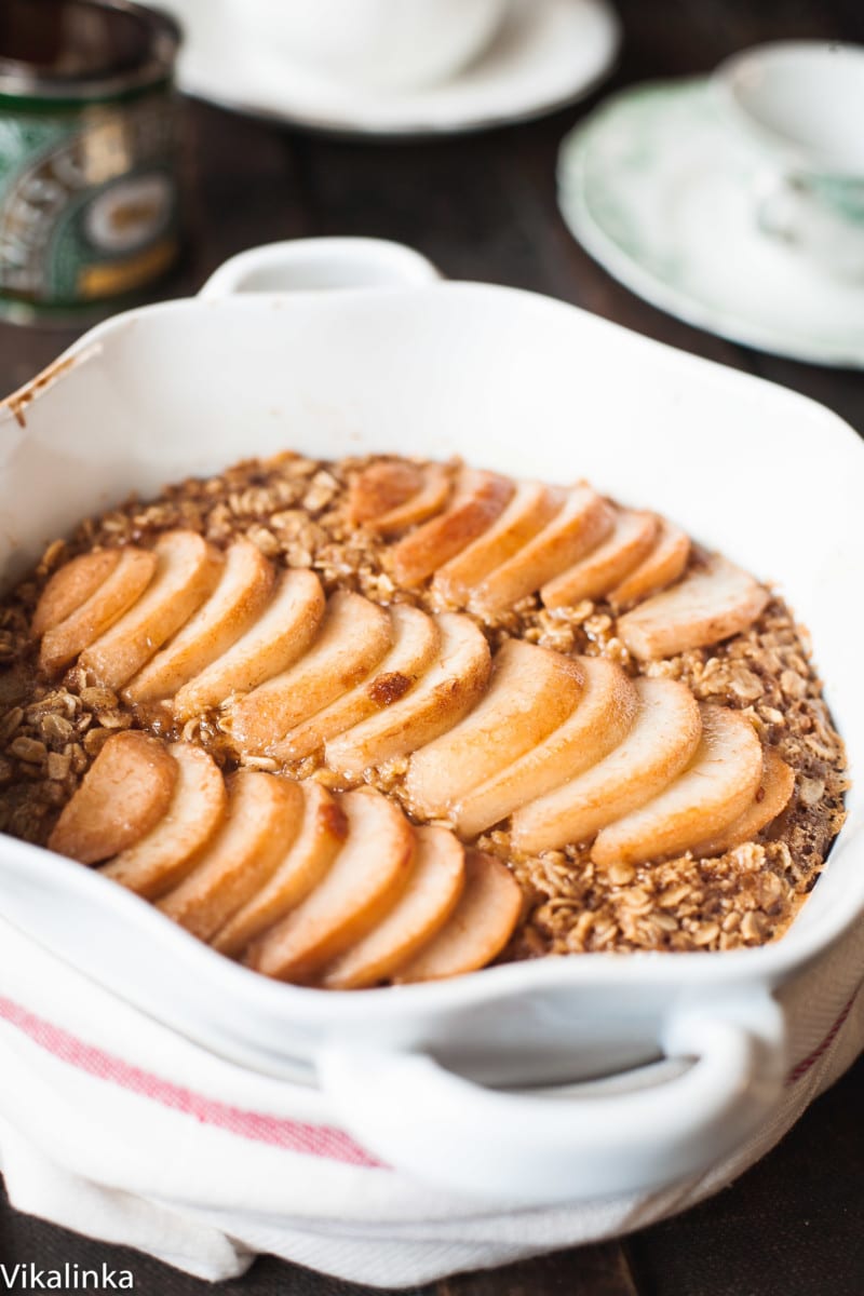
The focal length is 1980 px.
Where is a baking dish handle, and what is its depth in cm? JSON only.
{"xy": [566, 1125], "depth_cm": 41.8}
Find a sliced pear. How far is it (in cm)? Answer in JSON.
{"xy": [617, 772], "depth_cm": 53.2}
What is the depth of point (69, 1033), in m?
0.481
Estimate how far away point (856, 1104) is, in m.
0.546
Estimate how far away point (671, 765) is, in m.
0.533
